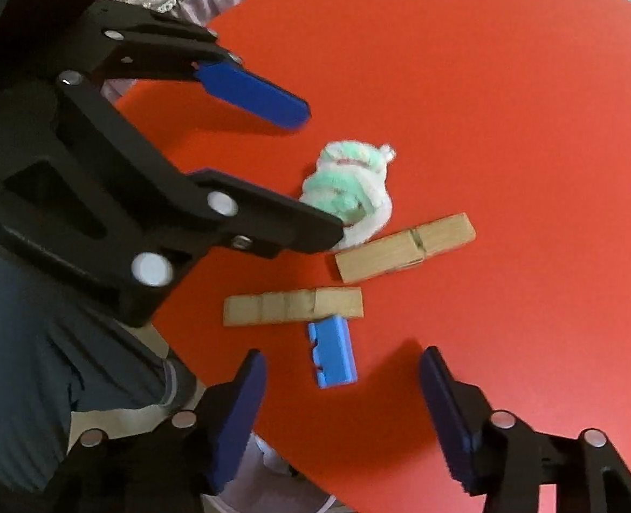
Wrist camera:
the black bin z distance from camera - Not in frame
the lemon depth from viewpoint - No lemon visible
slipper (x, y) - Not found
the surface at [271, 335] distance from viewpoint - 13 cm
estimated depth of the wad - 12 cm
